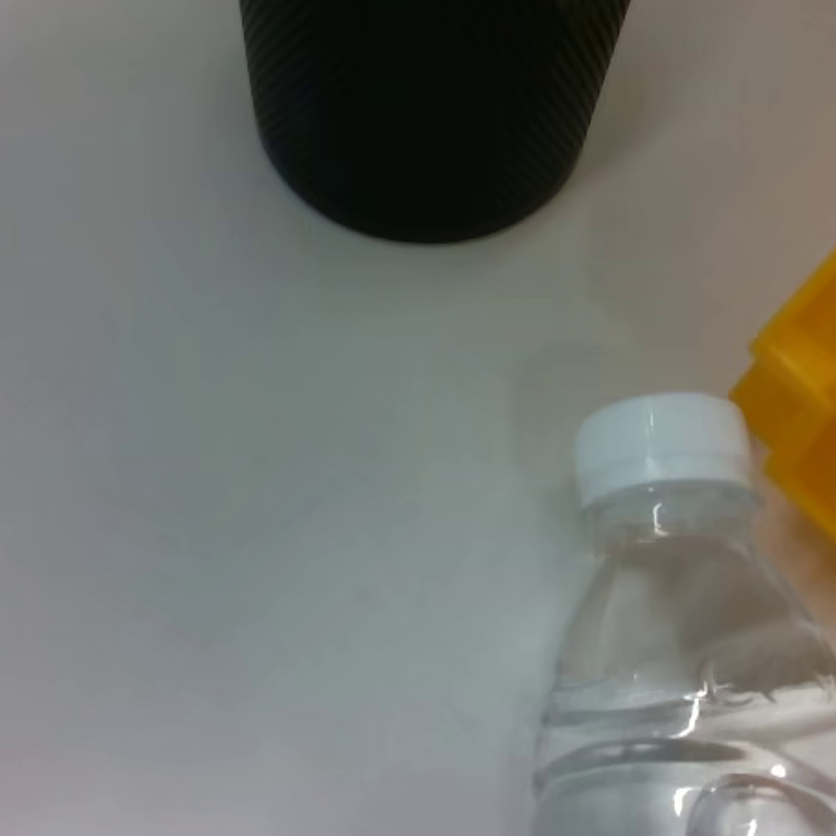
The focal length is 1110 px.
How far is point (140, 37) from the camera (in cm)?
26.4
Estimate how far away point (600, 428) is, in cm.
20.1
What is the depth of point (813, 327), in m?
0.179
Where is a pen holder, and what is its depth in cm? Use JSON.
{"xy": [435, 112], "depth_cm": 21.0}
